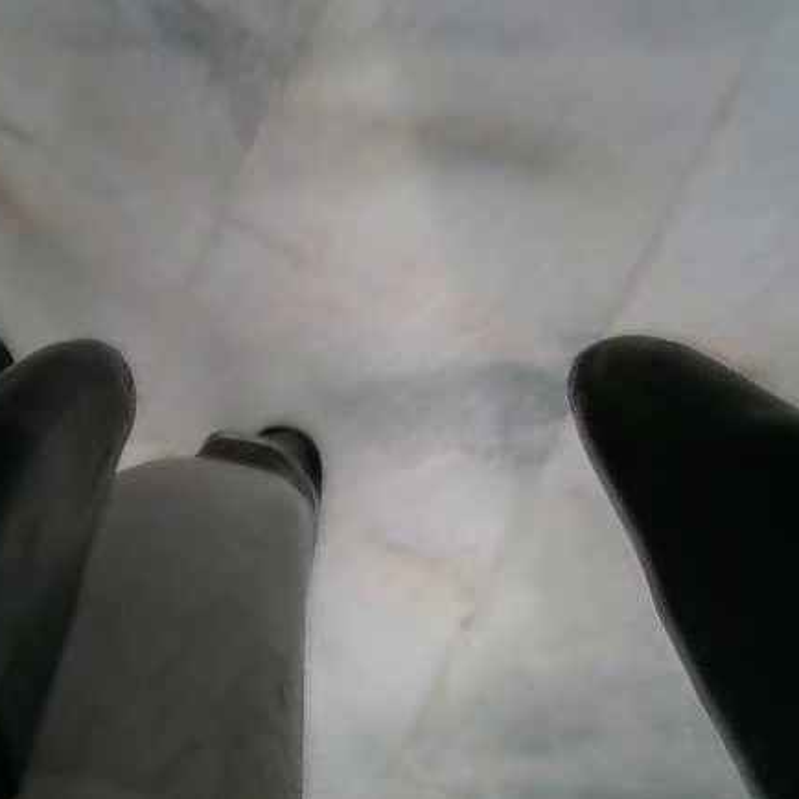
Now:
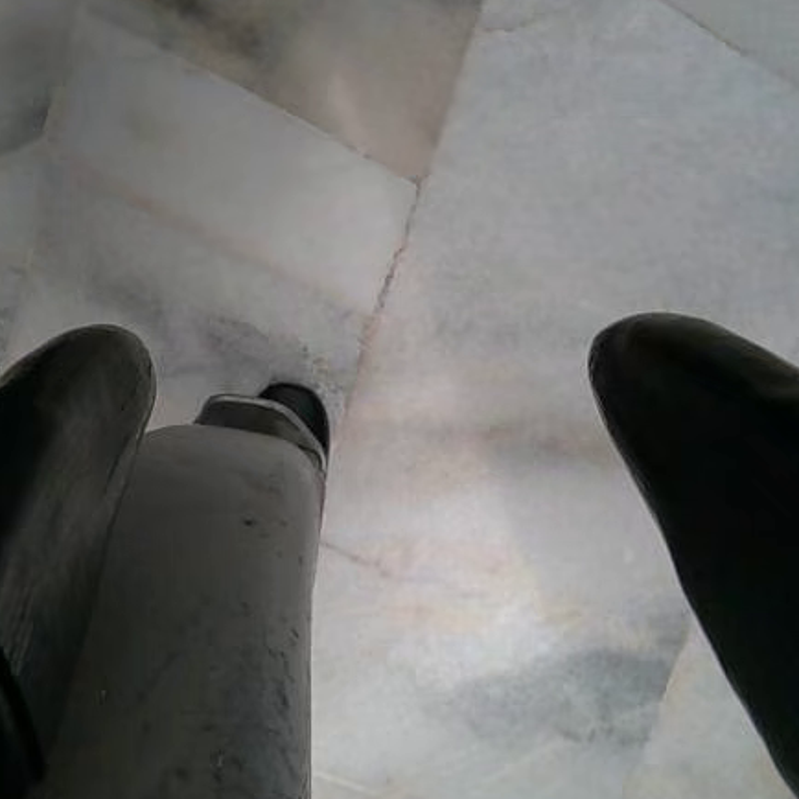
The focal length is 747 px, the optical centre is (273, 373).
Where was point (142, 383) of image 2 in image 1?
on the gripper
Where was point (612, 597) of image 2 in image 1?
[561, 314]
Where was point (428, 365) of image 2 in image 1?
[385, 40]
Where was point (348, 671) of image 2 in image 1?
[275, 366]
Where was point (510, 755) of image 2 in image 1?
[437, 479]
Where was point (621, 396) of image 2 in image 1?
on the gripper
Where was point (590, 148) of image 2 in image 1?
out of view
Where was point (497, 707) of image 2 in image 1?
[428, 425]
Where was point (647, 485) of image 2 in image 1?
on the gripper
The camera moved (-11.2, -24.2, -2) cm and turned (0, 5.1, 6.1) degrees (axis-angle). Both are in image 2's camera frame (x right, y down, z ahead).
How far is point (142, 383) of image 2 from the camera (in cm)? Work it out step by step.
Match in image 1: it moves with the camera, so can't triangulate
Estimated depth ~ 10.0 cm
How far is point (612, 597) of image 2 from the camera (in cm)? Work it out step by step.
Match in image 1: (561, 314)
Lens distortion: small
Without the rotation = (561, 314) rotated by (0, -5.1, -6.1) degrees = (480, 290)
Shift in y = 290 - 597 = -307 px
Pixels from centre = 290 - 373 = -83 px
Depth = (focal length * move down - pixels from centre * move ahead) / shift = (747 * (-24.2) - (-83) * (-2)) / (-307) = (-18077.4 - 166) / (-307) = -18243.4 / (-307) = 59.4 cm
